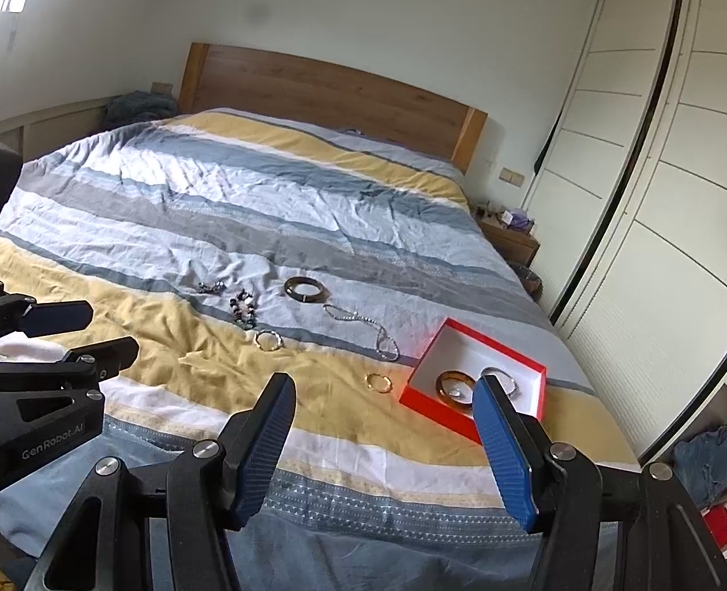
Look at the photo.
In this image, the depth of the surface at (448, 65) is roughly one hundred seventy-three centimetres.
The z-distance from the camera to the surface at (309, 287) is sixty-four centimetres.
The surface at (366, 178) is at a depth of one hundred forty-nine centimetres.
When the surface at (407, 145) and the surface at (600, 132) are compared by distance to the camera, the closer is the surface at (600, 132).
The z-distance from the camera to the surface at (443, 275) is eighty-seven centimetres.
From the surface at (448, 65) to the surface at (407, 145) it is fifty-seven centimetres.
The camera sees the surface at (458, 505) at a depth of thirty-four centimetres.
